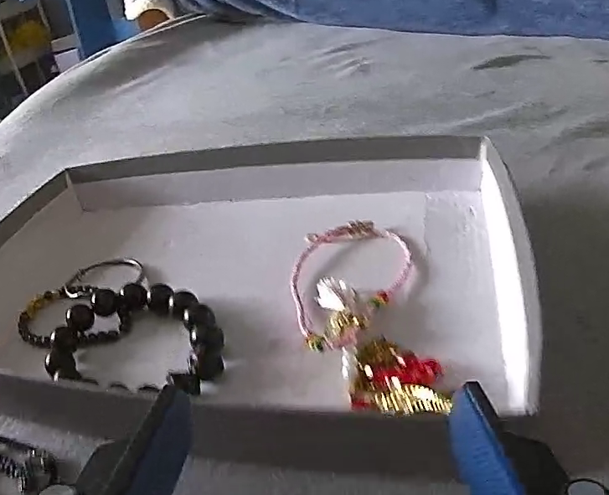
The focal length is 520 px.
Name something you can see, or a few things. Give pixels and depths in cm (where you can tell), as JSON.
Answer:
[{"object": "dark bead bracelet", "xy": [163, 323]}, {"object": "shallow white tray", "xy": [515, 255], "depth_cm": 19.2}, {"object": "pink cord bracelet", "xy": [352, 269]}, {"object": "thin ring bangle", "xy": [109, 271]}]

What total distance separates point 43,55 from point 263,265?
2217 mm

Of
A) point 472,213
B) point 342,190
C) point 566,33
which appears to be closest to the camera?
point 472,213

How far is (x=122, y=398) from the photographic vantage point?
0.154 meters

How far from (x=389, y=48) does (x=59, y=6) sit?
185.9cm

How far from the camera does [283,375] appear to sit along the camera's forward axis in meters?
0.200

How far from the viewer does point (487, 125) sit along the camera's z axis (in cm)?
39.3

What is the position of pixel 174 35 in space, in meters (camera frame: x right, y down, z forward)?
(-0.231, -0.378, 0.844)

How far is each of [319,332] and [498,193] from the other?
0.110 meters

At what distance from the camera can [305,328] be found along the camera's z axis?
213mm

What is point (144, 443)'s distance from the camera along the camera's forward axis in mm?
85

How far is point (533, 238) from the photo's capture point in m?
0.255

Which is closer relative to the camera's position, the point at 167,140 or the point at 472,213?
the point at 472,213

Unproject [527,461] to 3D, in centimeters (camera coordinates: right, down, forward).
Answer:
(3.9, 3.7, 7.9)

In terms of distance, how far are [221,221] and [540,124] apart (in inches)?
10.48

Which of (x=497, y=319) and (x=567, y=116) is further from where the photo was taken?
(x=567, y=116)

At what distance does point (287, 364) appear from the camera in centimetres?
20.4

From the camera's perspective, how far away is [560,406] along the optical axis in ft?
0.543
